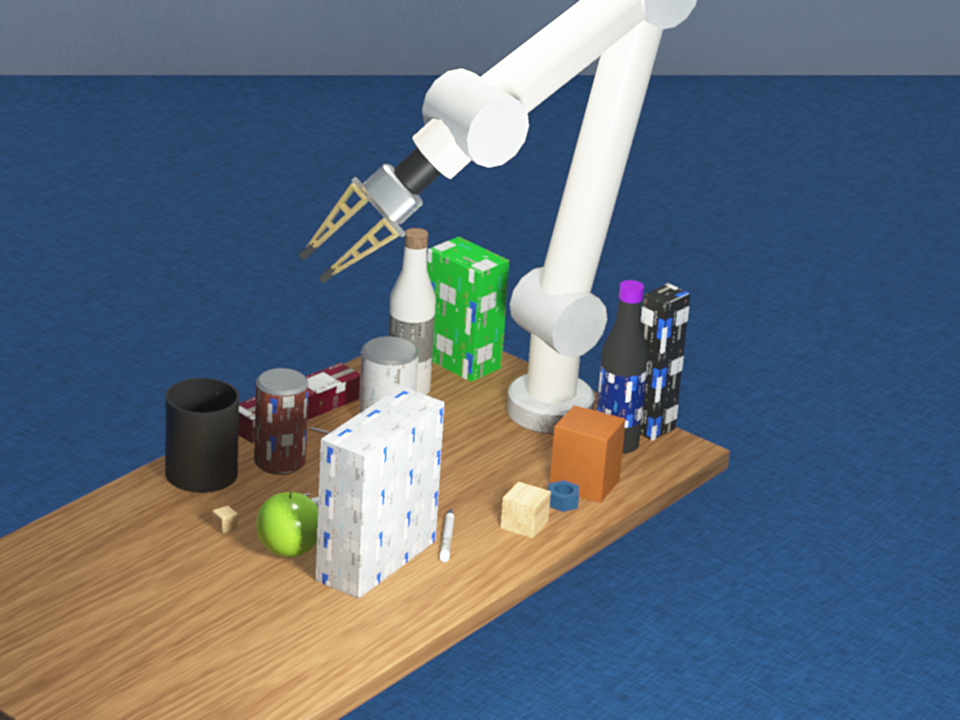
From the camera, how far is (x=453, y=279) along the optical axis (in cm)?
358.8

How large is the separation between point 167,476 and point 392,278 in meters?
2.113

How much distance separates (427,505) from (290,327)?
2034mm

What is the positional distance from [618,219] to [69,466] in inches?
60.22

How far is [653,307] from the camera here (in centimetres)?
344.0

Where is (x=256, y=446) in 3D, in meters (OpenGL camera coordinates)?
(-0.283, -0.109, -3.383)

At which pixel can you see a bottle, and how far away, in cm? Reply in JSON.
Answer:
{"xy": [625, 366], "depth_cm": 342.2}

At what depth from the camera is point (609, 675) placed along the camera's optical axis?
13.964ft

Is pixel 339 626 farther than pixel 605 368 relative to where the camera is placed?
No

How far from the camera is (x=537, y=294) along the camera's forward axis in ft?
11.376

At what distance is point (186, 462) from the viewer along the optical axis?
3.319 meters

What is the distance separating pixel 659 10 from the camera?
3301 mm

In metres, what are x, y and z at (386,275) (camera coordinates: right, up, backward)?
(-0.190, 0.172, -5.444)

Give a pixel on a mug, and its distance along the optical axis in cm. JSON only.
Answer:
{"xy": [201, 435], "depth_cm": 329.8}

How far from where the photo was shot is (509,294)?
540.3cm

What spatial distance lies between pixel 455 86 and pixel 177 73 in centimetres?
323.2

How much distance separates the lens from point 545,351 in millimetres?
3487

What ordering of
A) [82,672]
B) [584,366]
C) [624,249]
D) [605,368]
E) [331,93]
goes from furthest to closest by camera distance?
[331,93]
[624,249]
[584,366]
[605,368]
[82,672]
